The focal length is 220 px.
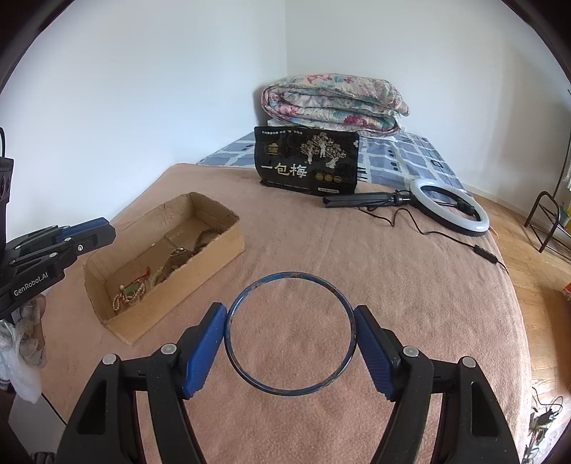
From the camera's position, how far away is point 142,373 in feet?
0.199

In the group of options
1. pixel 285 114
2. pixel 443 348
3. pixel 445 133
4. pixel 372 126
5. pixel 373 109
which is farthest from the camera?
pixel 445 133

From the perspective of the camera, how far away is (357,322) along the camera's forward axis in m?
0.107

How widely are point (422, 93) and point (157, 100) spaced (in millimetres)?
1525

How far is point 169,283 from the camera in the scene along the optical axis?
0.249 m

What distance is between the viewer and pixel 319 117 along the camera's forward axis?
0.962m

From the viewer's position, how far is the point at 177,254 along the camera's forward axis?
31.1cm

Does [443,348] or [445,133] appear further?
[445,133]

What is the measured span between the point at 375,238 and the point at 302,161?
0.226 meters

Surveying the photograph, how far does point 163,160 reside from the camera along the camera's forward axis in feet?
1.948

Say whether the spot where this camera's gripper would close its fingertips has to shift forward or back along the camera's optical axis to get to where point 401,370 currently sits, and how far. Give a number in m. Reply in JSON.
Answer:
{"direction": "back", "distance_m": 0.064}

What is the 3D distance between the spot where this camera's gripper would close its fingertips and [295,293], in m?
0.174

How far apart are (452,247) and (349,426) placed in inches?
15.06

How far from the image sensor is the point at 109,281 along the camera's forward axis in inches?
11.88

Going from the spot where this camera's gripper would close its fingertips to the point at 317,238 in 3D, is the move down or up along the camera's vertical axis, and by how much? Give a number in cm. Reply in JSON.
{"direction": "up", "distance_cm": 5.3}

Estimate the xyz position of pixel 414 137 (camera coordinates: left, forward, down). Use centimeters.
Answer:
(-80.0, 109.0, -69.5)

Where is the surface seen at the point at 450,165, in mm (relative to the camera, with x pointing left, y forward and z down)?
(-1218, 1221, -621)

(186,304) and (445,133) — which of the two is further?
(445,133)

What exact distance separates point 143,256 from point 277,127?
1.256 feet

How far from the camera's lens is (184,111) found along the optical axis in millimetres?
599

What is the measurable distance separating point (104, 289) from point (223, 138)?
80.0 centimetres

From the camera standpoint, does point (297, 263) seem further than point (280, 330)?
Yes

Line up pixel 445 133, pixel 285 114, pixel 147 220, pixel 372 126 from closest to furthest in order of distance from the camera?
pixel 147 220, pixel 372 126, pixel 285 114, pixel 445 133

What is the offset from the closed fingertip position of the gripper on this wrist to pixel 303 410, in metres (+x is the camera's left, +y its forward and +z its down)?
(-0.016, 0.056, 0.134)

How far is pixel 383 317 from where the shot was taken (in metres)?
0.263

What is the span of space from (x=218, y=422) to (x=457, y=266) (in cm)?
44.5

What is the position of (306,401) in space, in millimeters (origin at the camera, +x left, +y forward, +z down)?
(-20, 193, 163)
